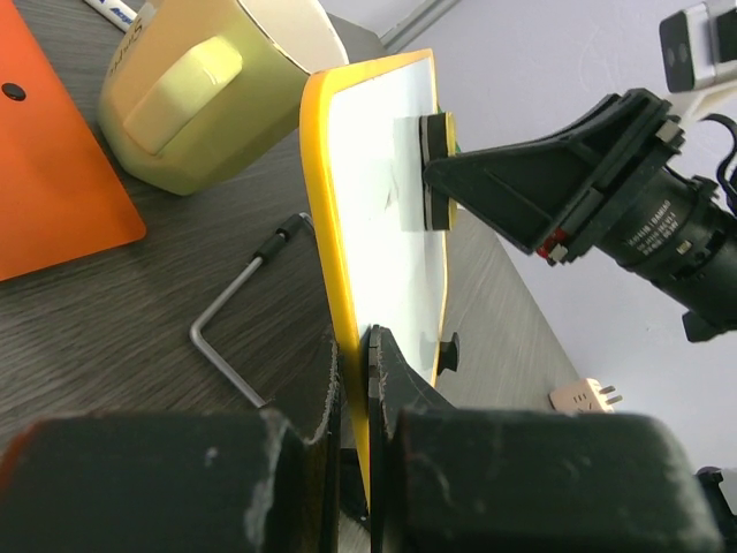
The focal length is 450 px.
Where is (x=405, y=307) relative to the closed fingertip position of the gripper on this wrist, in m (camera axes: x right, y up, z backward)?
(0.020, 0.005, -0.061)

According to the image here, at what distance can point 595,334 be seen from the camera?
2.615ft

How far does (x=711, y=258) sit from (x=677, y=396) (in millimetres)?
672

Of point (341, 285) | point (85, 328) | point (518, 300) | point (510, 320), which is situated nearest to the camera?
point (341, 285)

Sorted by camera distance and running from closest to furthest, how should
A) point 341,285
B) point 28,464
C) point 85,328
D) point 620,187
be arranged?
point 28,464 → point 341,285 → point 85,328 → point 620,187

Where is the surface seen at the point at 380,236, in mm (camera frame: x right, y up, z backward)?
(4, 15, -161)

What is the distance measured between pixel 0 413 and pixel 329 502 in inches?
5.77

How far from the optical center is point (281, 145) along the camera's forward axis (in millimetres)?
360

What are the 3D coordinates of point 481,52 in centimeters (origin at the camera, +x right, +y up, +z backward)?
(18.4, 37.0, -73.4)

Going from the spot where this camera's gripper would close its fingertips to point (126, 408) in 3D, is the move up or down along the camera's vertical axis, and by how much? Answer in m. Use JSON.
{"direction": "down", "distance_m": 0.033}

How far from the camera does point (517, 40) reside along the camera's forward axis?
2.329 feet

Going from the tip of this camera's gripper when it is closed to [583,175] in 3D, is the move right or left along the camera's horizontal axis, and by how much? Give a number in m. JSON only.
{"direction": "right", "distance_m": 0.119}

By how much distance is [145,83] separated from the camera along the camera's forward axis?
18.8cm

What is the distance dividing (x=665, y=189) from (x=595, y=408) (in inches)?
16.51

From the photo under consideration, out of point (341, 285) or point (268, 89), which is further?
point (268, 89)

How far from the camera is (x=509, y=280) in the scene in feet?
2.339

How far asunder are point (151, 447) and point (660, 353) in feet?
2.961

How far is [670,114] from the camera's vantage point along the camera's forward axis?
23.3cm

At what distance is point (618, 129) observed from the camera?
0.757 ft

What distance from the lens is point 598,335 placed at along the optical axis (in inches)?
31.34

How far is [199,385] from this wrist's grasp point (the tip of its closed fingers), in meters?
0.101

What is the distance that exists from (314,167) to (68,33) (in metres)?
0.225

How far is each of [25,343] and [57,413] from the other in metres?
0.027

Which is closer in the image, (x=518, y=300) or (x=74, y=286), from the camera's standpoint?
(x=74, y=286)

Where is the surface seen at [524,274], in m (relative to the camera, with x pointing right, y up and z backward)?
(0.279, 0.008, -0.813)

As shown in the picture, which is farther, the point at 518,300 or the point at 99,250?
the point at 518,300

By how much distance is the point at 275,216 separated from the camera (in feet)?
1.027
